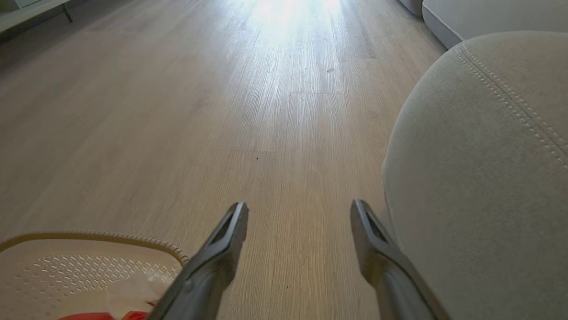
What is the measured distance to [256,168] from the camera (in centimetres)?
63.2

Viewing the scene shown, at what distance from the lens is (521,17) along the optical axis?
64.3 centimetres

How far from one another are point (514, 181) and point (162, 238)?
537 mm

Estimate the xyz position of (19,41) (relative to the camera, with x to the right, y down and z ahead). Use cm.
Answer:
(-142.7, -64.1, 140.2)

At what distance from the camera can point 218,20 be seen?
1.481 m

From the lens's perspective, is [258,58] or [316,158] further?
[258,58]

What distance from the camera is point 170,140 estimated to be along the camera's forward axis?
2.380ft

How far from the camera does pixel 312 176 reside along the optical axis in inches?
23.85

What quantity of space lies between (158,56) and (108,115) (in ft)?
1.465

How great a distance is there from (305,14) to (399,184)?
1.451 m

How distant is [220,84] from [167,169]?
0.422 meters

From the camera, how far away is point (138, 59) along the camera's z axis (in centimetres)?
112.5

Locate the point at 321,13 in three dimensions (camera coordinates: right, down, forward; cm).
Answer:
(22.0, -85.2, 151.9)

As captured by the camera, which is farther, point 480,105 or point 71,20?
point 71,20

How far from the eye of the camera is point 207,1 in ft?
5.859

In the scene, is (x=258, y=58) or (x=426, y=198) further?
(x=258, y=58)

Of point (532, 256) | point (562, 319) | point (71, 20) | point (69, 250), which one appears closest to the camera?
point (562, 319)

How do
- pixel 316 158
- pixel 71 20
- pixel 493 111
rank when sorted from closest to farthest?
pixel 493 111 < pixel 316 158 < pixel 71 20

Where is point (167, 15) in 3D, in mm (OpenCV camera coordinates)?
(-698, -868, 1595)

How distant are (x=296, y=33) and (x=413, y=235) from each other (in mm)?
1234

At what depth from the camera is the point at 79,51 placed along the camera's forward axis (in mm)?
1231

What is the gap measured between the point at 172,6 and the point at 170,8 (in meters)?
0.028

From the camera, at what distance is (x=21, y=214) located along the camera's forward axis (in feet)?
1.856
